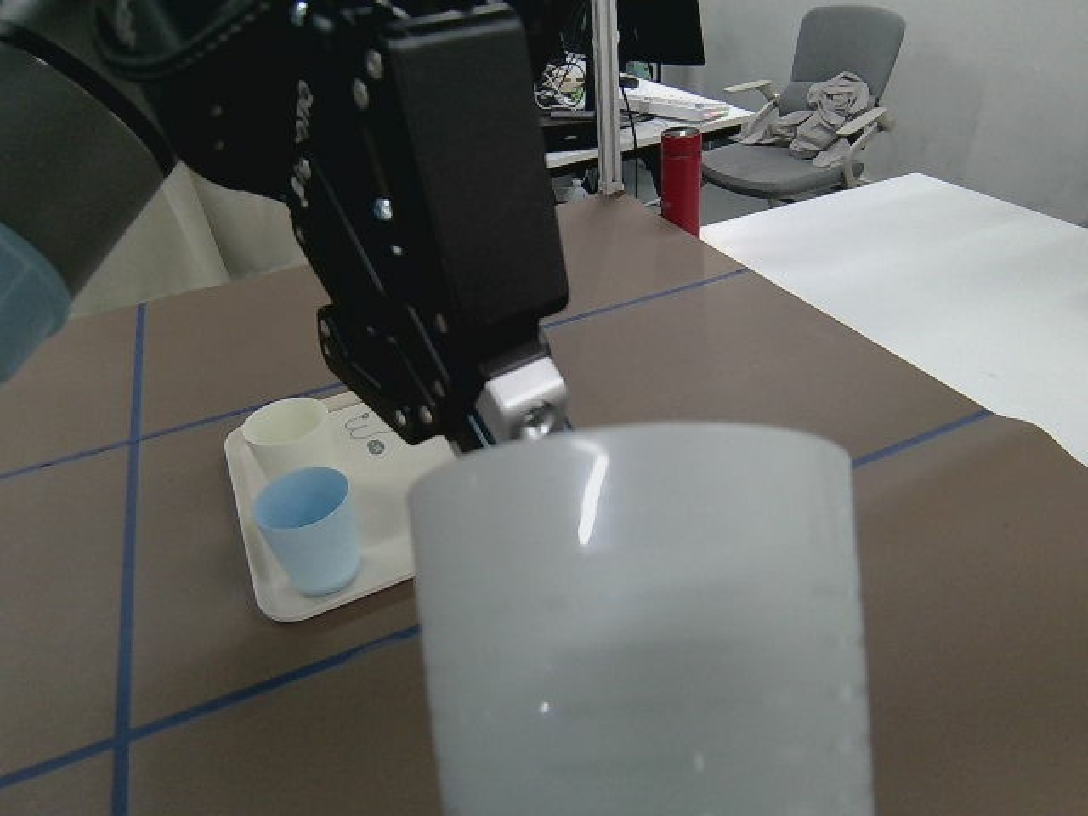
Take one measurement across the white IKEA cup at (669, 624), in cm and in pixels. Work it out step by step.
Real size ≈ 7.5 cm
Endpoints: (424, 638), (860, 614)
Size in pixels = √((860 − 424)² + (638 − 614)²) = 437 px
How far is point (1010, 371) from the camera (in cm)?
100.3
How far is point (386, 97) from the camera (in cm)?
16.7
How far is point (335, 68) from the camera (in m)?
0.18
